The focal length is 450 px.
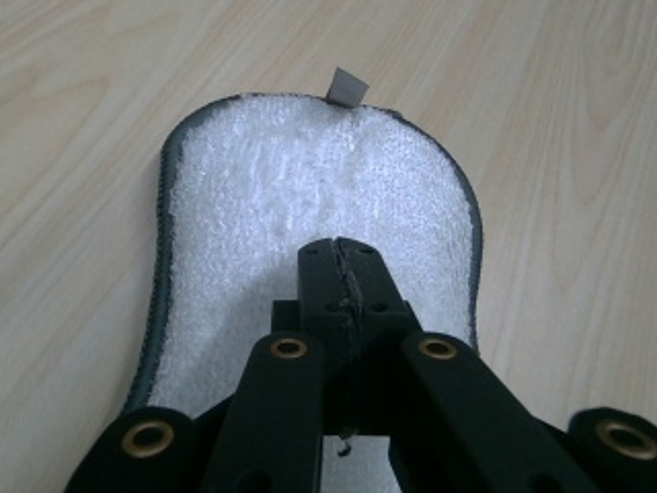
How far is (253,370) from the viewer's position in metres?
0.064

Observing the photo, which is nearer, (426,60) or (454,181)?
(454,181)

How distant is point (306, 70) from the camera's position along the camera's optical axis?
0.169 meters

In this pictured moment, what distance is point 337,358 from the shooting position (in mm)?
78

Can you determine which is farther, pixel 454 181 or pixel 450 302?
pixel 454 181

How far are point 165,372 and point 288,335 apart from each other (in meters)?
0.034

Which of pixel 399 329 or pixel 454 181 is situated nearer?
pixel 399 329

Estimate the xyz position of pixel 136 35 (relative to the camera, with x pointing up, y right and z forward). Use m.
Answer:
(0.077, -0.070, 0.156)

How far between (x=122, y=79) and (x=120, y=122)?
1.9 cm

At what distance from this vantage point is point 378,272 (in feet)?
0.306

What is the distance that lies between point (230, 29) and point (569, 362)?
166 millimetres

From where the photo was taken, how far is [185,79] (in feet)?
0.502

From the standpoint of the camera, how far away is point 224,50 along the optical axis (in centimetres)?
16.3

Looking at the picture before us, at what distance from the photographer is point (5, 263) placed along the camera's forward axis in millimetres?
112

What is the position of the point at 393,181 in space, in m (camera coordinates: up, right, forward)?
(0.020, 0.019, 0.138)

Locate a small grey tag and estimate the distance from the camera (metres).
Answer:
(345, 87), 0.148 metres

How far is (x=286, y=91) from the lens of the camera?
0.162 metres

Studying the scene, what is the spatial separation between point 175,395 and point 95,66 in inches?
4.68
